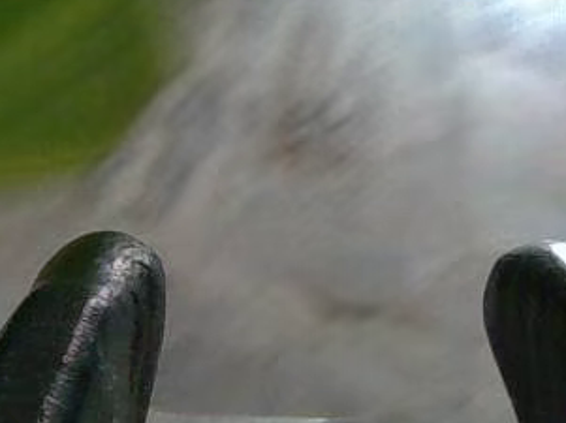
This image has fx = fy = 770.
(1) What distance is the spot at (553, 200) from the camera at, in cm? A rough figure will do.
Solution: Somewhere near 94 centimeters.
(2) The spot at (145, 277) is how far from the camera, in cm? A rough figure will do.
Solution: Approximately 9 centimeters.
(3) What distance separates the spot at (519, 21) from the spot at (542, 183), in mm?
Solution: Looks like 349 millimeters.
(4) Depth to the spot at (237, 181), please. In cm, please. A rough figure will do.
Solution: Depth: 109 centimeters.
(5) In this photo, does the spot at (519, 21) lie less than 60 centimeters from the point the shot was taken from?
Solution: No.
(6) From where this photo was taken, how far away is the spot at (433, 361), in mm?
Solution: Roughly 844 millimeters.
